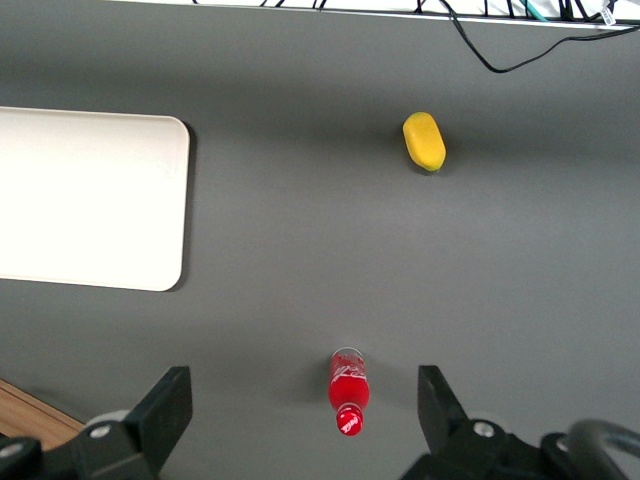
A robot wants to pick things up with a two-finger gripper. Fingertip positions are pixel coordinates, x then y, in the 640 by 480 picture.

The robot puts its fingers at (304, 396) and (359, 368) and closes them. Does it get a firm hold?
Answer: No

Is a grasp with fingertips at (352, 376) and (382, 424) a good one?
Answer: No

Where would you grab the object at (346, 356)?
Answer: [[327, 407], [371, 404]]

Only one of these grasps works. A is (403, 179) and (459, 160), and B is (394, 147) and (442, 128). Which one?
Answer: B

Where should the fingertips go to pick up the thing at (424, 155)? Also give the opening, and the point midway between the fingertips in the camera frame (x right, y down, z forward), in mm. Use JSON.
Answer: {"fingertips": [[414, 172], [441, 127]], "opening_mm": 77, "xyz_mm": [151, -133, 564]}

